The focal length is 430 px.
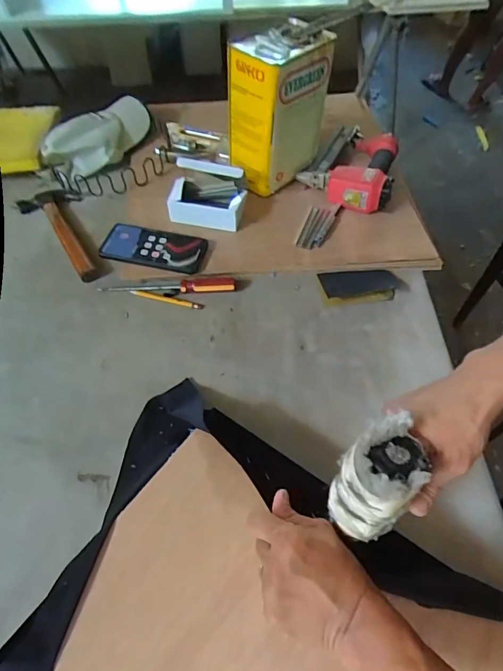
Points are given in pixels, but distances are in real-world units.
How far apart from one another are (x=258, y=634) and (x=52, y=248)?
654 mm

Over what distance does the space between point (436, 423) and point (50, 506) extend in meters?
0.427

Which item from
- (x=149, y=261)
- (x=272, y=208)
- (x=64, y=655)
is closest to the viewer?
(x=64, y=655)

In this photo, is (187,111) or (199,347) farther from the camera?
(187,111)

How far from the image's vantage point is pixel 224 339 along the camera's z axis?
2.081 feet

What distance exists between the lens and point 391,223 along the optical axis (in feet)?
2.461

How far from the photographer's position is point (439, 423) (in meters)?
0.360

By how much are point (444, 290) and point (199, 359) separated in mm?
1413

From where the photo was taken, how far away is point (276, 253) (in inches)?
27.84

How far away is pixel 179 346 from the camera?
0.631m

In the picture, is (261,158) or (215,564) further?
(261,158)

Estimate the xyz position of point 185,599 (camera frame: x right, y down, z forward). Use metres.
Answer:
(-0.061, 0.243, 0.391)

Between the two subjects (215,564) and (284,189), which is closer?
(215,564)

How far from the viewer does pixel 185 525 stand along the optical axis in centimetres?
43.4

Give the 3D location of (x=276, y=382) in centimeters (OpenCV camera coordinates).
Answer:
(3.5, 6.6, 59.4)

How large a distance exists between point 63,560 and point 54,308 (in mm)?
371

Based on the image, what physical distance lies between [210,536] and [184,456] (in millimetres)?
87

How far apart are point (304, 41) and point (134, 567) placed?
0.766 m

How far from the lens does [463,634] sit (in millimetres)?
377

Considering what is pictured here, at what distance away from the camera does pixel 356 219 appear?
0.756 m

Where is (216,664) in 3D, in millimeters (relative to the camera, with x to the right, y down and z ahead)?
(-30, 278, 359)

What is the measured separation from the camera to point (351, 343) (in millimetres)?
637

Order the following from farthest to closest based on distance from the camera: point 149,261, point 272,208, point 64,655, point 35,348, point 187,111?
point 187,111
point 272,208
point 149,261
point 35,348
point 64,655
